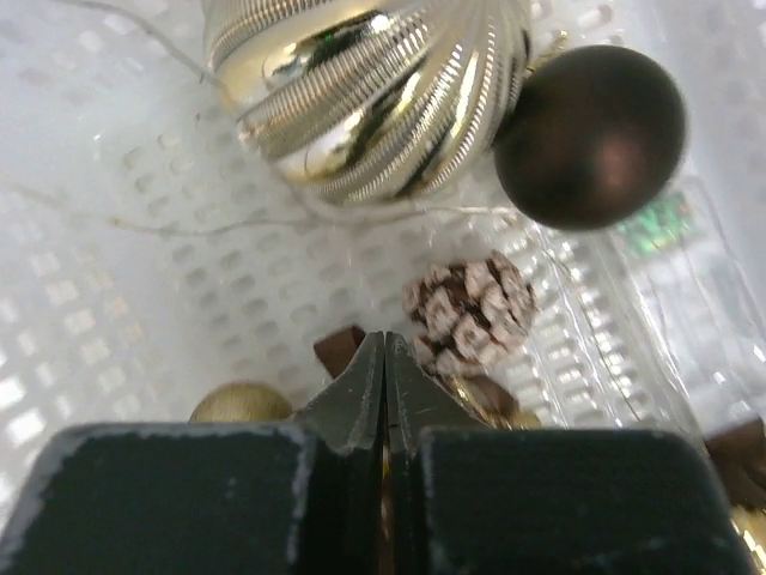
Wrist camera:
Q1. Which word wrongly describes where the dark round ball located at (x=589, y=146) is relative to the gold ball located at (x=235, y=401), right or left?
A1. left

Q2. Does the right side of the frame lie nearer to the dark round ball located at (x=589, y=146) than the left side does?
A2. yes

